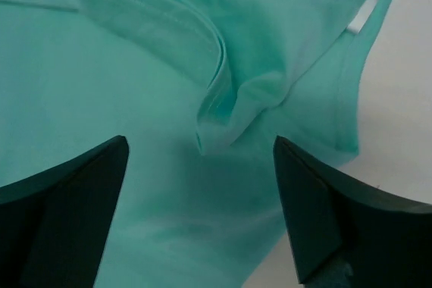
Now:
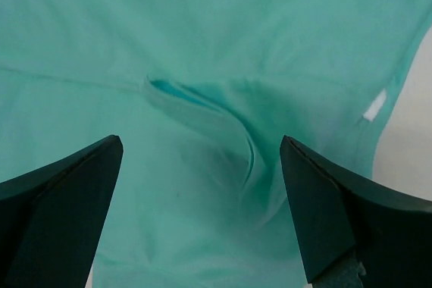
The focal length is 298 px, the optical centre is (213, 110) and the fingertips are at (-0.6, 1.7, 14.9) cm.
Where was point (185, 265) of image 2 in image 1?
[136, 227]
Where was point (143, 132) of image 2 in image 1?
[80, 57]
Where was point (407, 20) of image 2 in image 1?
out of view
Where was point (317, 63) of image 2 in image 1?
out of view
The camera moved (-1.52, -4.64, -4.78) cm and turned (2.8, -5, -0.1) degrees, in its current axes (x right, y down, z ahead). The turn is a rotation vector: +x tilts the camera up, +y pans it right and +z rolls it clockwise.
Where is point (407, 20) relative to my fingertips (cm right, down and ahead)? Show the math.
In image 1: out of view, so can't triangulate
Depth by eye: about 20.6 cm
Right of the camera: about 13.6 cm
Down from the camera: about -6.3 cm
From the fingertips = (right, down, depth) - fingertips = (13.6, -6.3, 20.6) - (-0.6, 1.7, 14.9) = (14.2, -8.0, 5.7) cm
Would closing now pinch that exact spot? no
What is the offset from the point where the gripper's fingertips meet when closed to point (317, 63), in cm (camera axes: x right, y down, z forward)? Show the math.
In image 1: out of view, so can't triangulate
Depth by eye: about 22.6 cm
Right of the camera = (x - centre x) * depth / focal length = (317 - 213) * 22.6 / 298 = 7.9 cm
Down from the camera = (y - centre y) * depth / focal length = (63 - 110) * 22.6 / 298 = -3.6 cm
From the fingertips = (right, down, depth) - fingertips = (7.9, -3.6, 22.6) - (-0.6, 1.7, 14.9) = (8.5, -5.3, 7.7) cm
Would closing now pinch that exact spot? no
